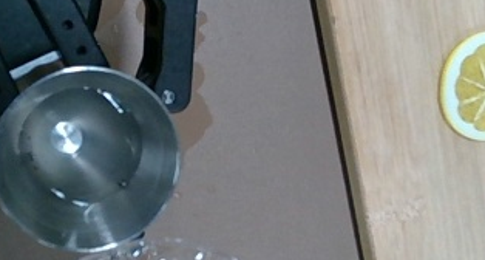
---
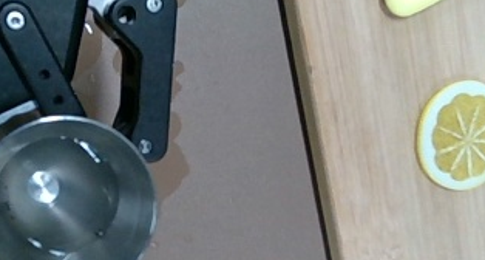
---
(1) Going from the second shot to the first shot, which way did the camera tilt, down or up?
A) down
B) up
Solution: A
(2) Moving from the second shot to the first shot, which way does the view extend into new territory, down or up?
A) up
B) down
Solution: B
